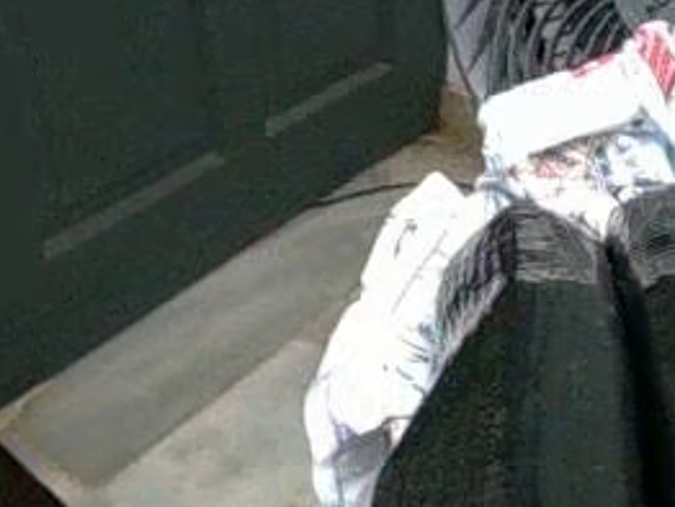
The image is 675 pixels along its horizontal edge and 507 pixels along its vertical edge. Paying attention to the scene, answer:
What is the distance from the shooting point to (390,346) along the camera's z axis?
4.09 inches

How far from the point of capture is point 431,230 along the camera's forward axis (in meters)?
0.111

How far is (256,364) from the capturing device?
1.170 metres

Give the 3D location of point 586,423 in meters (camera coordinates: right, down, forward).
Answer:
(0.015, 0.011, 0.064)

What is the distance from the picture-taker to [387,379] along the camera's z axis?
0.336ft

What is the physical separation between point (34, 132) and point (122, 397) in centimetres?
29.2

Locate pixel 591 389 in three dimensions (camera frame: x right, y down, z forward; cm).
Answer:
(1.6, 0.9, 6.6)

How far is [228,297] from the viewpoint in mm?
1258

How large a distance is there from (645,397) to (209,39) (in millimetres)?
1116

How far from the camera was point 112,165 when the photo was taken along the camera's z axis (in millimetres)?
1115

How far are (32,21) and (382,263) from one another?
3.077 ft

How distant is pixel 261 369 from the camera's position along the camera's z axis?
3.815 feet

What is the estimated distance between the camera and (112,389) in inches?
45.45

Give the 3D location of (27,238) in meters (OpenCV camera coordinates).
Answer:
(-0.291, -0.017, 1.070)

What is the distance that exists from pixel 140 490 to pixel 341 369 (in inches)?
38.82

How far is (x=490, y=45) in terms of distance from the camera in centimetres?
49.6
